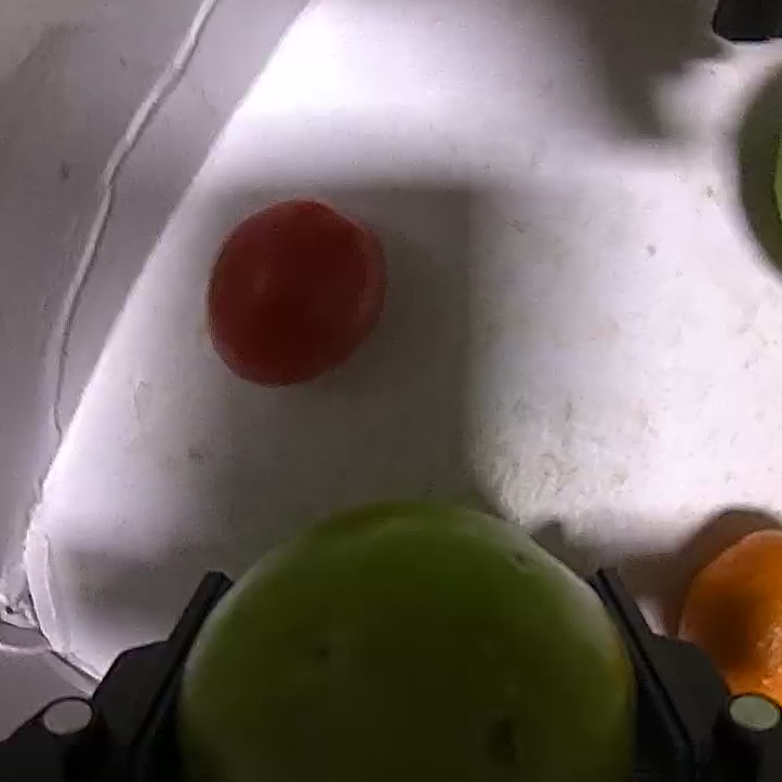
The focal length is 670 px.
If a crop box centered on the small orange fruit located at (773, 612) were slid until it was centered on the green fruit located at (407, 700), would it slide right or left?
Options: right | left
left
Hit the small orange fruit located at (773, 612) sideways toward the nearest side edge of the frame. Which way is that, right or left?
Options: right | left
right
